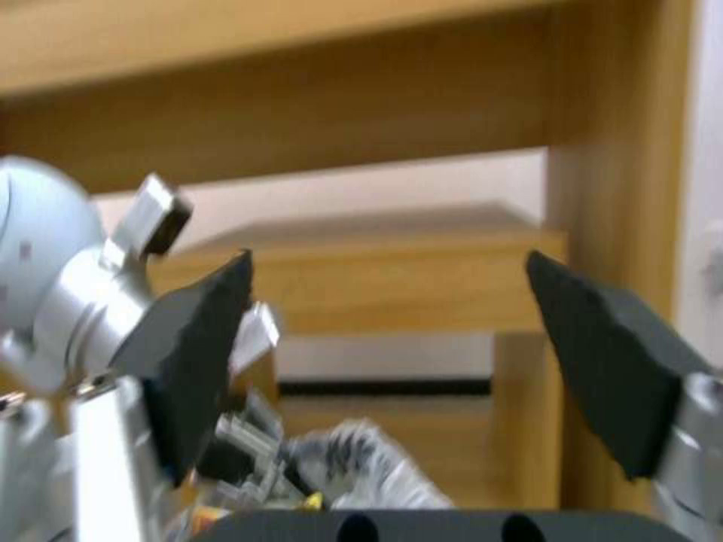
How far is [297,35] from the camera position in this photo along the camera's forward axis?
1.212 feet

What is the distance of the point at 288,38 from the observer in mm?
374
